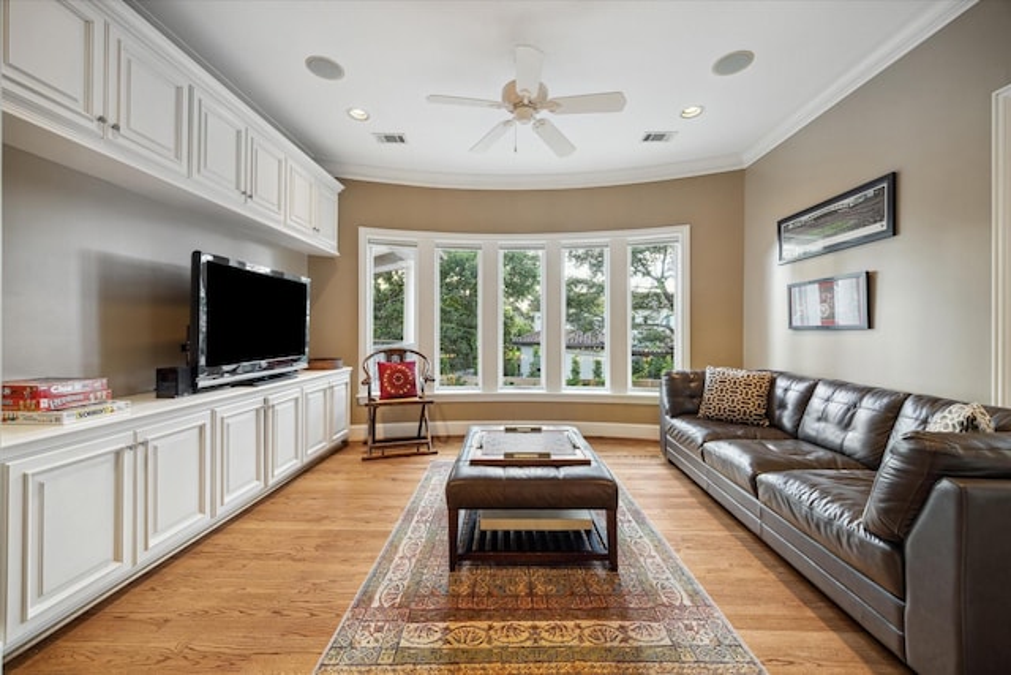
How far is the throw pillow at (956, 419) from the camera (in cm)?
178.9
